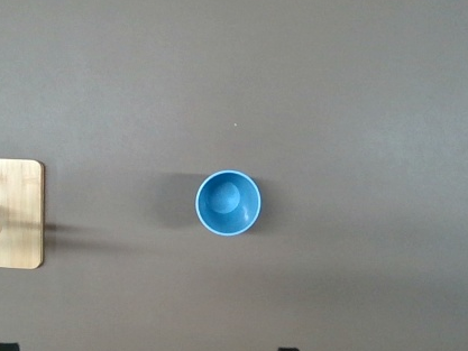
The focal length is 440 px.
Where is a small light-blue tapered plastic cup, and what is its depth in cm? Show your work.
Position in the image: (229, 196)
Endpoints: (195, 203), (260, 203)
Size in pixels = 260 - 195 = 65 px
Physical size ≈ 8.6 cm
Depth = focal length * physical size / size in pixels = 440 * 8.6 / 65 = 58.2 cm
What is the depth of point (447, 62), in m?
0.599
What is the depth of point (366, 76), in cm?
60.5
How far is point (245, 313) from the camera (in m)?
0.644
